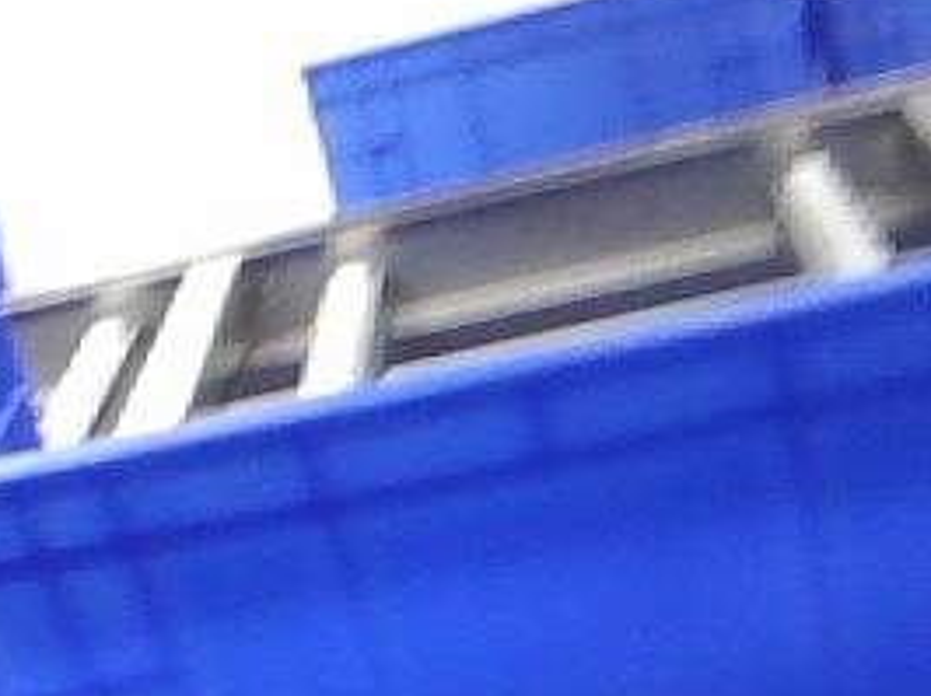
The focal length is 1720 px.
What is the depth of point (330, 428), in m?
0.510
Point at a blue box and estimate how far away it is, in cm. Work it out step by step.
Pixel: (635, 64)
Edges: (325, 141), (800, 20)
Size in pixels = √((800 - 325)² + (141 - 20)²) = 490 px
Actual size ≈ 41.4 cm
Depth = focal length × actual size / size in pixels = 1720 × 41.4 / 490 = 145.3 cm
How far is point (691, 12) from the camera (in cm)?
145.8
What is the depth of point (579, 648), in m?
0.539
